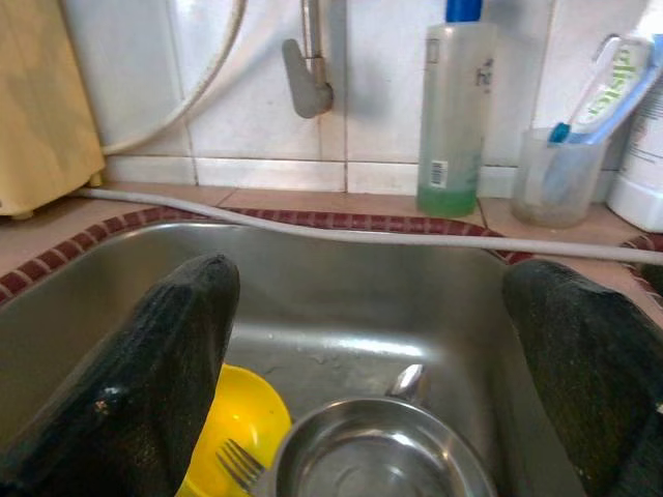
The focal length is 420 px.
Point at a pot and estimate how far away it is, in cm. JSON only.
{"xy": [384, 456], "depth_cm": 35.3}
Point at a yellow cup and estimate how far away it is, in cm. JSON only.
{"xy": [233, 425], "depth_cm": 34.9}
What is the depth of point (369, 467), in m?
0.344
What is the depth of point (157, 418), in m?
0.061
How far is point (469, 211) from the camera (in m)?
0.423
